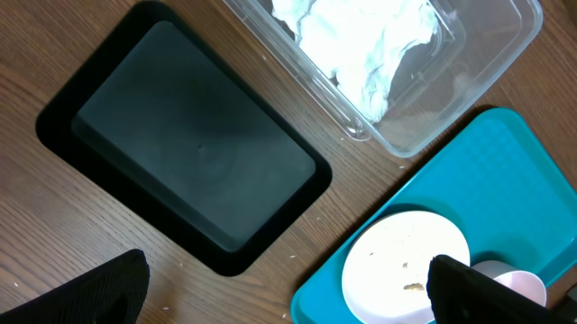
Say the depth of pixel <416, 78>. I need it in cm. ~36.2 cm
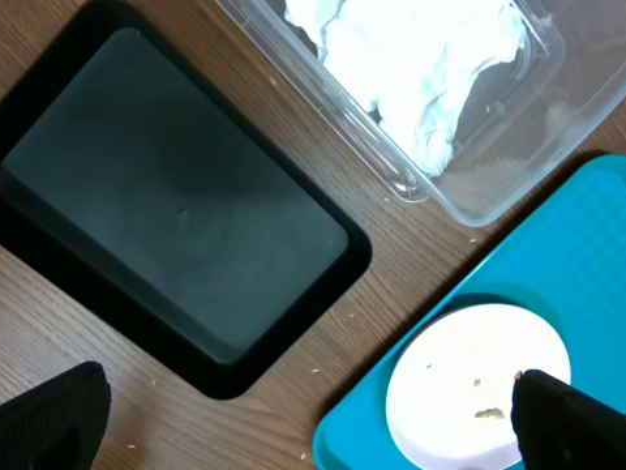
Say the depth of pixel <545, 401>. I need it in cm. ~8.3 cm
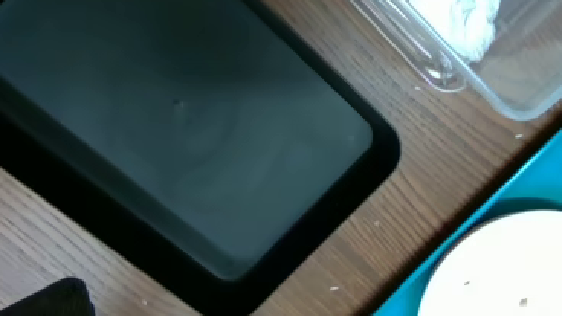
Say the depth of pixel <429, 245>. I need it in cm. ~39.6 cm
